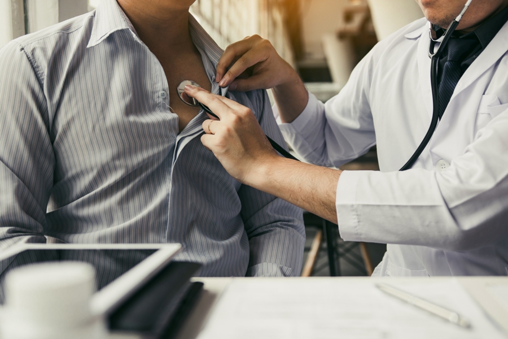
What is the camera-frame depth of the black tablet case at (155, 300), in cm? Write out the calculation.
Opposite edges: (120, 332), (199, 263)
True size parallel to the image plane: about 10.5 cm
Size in pixels = sqrt((199 - 120)^2 + (332 - 263)^2) = 105 px
Focal length: about 390 px
Depth = focal length * true size / size in pixels = 390 * 10.5 / 105 = 39.0 cm
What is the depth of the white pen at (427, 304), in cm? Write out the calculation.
Opposite edges: (376, 283), (470, 324)
True size parallel to the image plane: about 11.3 cm
Size in pixels = sqrt((470 - 376)^2 + (324 - 283)^2) = 103 px
Depth = focal length * true size / size in pixels = 390 * 11.3 / 103 = 42.8 cm
